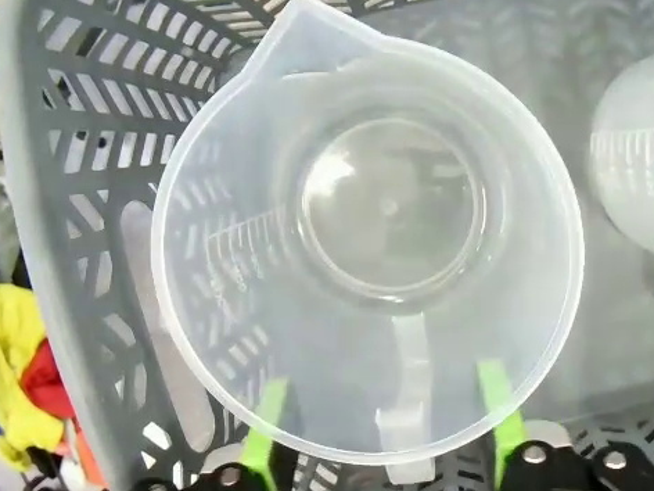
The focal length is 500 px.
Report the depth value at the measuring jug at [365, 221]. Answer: Approx. 19.1 cm
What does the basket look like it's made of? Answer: Grey plastic
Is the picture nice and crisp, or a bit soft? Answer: It's a bit soft and hazy, though the main shapes are easy to make out.
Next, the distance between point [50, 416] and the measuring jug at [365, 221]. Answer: Approx. 123.0 cm
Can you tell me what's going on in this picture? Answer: A gripper with green-tipped fingers is at a clear plastic measuring jug, seen from above in a grey basket, with part of another translucent white container to the right and some colourful items outside the basket on the left.
